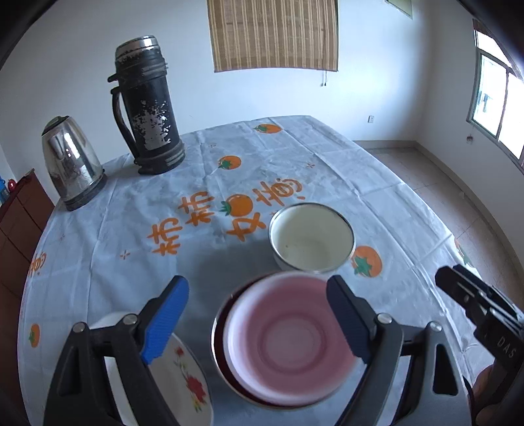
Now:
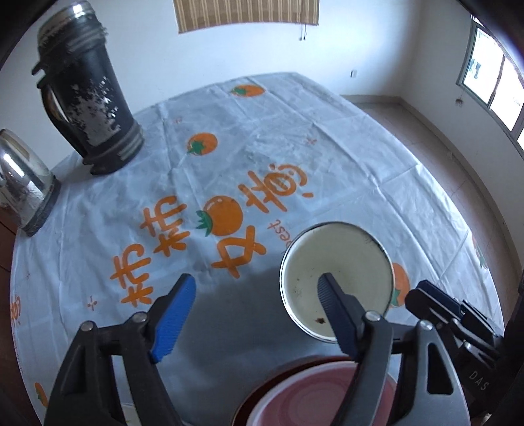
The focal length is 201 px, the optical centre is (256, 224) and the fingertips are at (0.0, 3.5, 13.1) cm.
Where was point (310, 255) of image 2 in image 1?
[295, 228]
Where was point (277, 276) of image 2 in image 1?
[269, 238]
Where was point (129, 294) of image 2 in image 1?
[160, 247]
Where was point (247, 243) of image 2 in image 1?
[253, 222]
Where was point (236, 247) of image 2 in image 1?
[245, 223]
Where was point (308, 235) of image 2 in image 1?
[291, 210]
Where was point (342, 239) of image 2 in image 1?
[317, 216]
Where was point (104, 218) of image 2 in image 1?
[148, 201]
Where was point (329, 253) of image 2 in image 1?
[309, 227]
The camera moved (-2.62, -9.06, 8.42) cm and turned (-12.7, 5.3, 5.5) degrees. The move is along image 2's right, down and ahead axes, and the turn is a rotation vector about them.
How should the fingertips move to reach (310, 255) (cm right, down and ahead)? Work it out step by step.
Match in image 1: (295, 228)
Lens distortion: small
Corrected for the turn = (295, 228) rotated by (12.7, -5.3, -5.5) degrees = (275, 180)
Shift in y = 180 - 255 = -75 px
Pixels from centre = 180 - 224 = -44 px
Depth = (focal length × move down - pixels from centre × move ahead) / shift = (201 × (-9.06) - (-44) × 8.42) / (-75) = (-1821.06 - (-370.48)) / (-75) = -1450.58 / (-75) = 19.3 cm
Right of the camera ≈ 5.4 cm
Down from the camera ≈ 3.1 cm
Offset = (right, down, depth) - fingertips = (5.4, 3.1, 19.3) - (0.0, 3.5, 13.1) = (5.4, -0.4, 6.2) cm
Would closing now pinch that exact spot? no
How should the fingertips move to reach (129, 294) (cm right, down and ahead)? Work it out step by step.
Match in image 1: (160, 247)
Lens distortion: too large to triangulate
Estimated depth ≈ 18.8 cm
Right of the camera ≈ -14.6 cm
Down from the camera ≈ 8.1 cm
Offset = (right, down, depth) - fingertips = (-14.6, 8.1, 18.8) - (0.0, 3.5, 13.1) = (-14.6, 4.6, 5.7) cm
Would closing now pinch that exact spot? no
